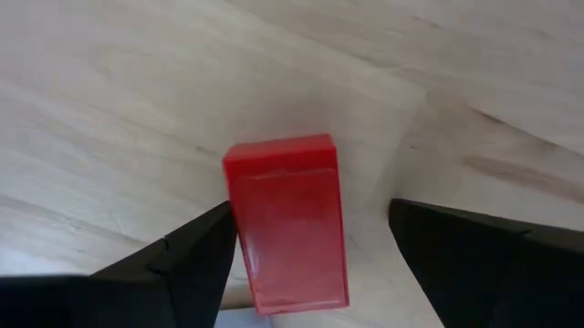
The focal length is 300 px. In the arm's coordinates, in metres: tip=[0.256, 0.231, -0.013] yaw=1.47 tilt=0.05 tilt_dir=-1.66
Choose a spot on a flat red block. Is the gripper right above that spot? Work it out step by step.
Flat red block: pixel (285, 255)
Where the gripper would land: (319, 212)
Offset right in the image ≈ -0.010 m
Offset up in the image ≈ -0.006 m
Image right, in the arm's axes = (cos(yaw), sin(yaw)) = (cos(1.47), sin(1.47)) = (0.101, 0.995)
Image up, in the arm's axes = (-sin(yaw), cos(yaw)) = (-0.995, 0.101)
Move = offset right × image right + offset up × image up = -0.010 × (0.101, 0.995) + (-0.006) × (-0.995, 0.101) = (0.005, -0.011) m
New position = tip + move = (0.256, 0.231) + (0.005, -0.011) = (0.261, 0.220) m
Distance to move = √(0.005² + (-0.011)²) = 0.012 m
Lined up (within 0.02 m)? 0.012 < 0.02, so yes
